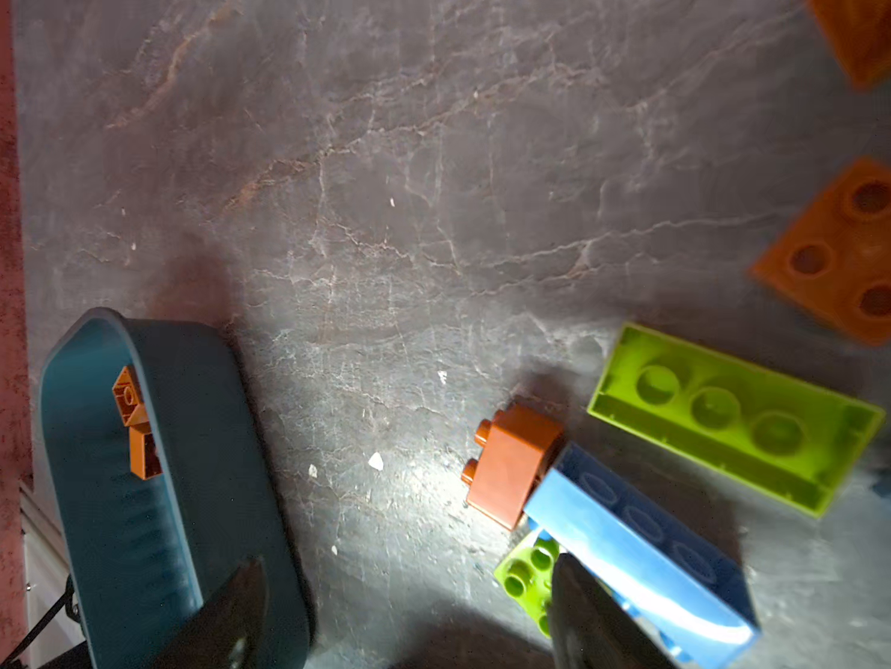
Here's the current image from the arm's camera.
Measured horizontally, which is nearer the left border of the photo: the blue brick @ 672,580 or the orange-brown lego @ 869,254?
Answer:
The blue brick
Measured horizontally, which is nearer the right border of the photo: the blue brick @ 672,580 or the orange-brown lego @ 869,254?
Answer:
The orange-brown lego
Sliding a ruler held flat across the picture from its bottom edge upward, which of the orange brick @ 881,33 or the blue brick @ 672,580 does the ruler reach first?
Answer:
The blue brick
